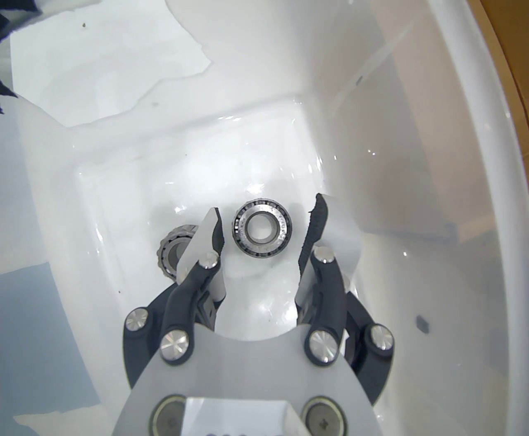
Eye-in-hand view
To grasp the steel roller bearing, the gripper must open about 1.5 inches.
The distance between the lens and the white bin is 2.2 inches.
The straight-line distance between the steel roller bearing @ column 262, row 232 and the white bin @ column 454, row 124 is 4.3 inches.
